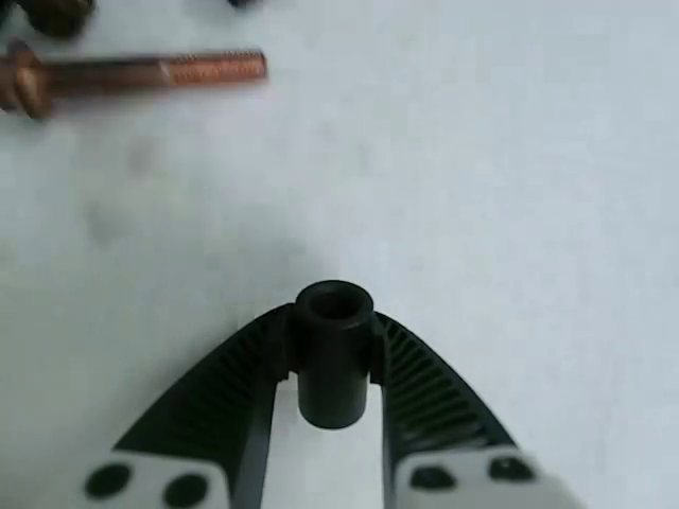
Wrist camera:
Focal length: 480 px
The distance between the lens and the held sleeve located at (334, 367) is 11.9 centimeters.
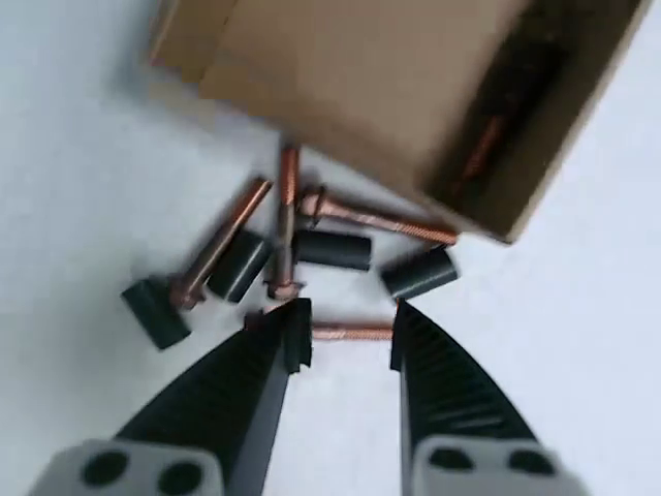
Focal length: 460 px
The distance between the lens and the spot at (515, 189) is 18.1 centimeters.
